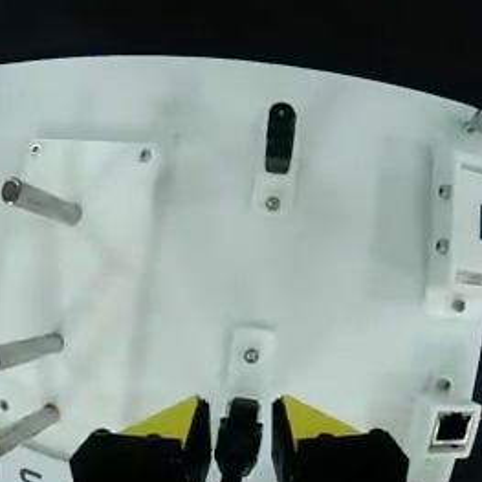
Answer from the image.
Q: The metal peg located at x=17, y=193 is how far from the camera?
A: Depth: 96 millimetres.
